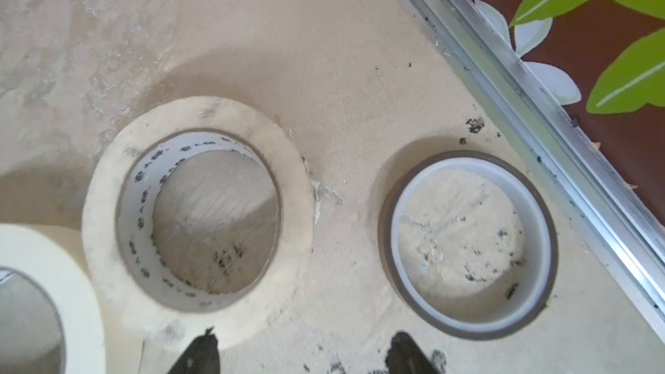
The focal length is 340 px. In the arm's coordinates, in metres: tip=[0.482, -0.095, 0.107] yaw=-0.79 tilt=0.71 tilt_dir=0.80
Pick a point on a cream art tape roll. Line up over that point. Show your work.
Cream art tape roll: pixel (190, 126)
Going straight down, the gripper lands at: (304, 304)
Error right in the image ~ -0.058 m
Error up in the image ~ 0.084 m
Image right, in the arm's axes = (cos(yaw), sin(yaw)) = (cos(-0.79), sin(-0.79)) = (0.704, -0.710)
Image up, in the arm's axes = (-sin(yaw), cos(yaw)) = (0.710, 0.704)
Move = error right * image right + error up * image up = -0.058 * (0.704, -0.710) + 0.084 * (0.710, 0.704) = (0.019, 0.100) m
Goal = tip + move = (0.482, -0.095) + (0.019, 0.100) = (0.501, 0.005) m
Length of the move = sqrt(0.019**2 + 0.100**2) = 0.102 m
Already lined up (within 0.02 m)? 0.102 >= 0.02, so no
